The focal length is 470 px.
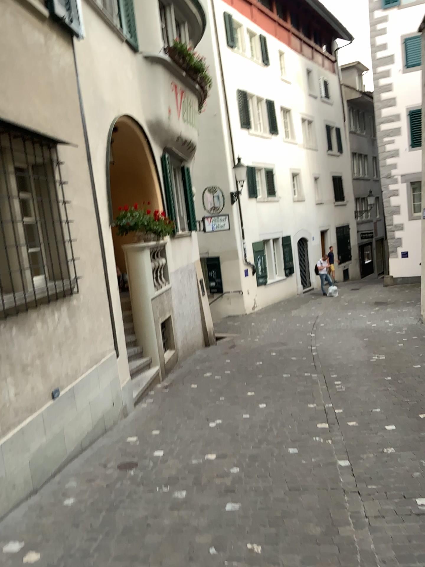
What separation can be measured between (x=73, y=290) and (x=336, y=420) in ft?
9.77

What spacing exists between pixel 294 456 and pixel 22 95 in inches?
155

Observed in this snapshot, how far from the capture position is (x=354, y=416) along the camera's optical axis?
4.95 m

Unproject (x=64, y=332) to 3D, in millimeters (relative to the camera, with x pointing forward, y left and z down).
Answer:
(4457, 1401, 473)

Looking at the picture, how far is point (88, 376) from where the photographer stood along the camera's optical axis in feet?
16.0

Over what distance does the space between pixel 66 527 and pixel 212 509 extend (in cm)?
97

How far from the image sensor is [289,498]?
334 cm

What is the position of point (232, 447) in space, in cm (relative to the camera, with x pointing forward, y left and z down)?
(439, -18, 153)

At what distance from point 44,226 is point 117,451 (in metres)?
2.22

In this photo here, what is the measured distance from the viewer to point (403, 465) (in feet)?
12.2

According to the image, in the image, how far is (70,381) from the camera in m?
4.48

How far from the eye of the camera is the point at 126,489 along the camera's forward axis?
367cm

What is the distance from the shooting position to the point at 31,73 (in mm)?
4332

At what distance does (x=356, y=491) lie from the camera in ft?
11.0

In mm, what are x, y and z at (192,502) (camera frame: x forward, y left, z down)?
(3363, 147, 1565)

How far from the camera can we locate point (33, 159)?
4.21 m
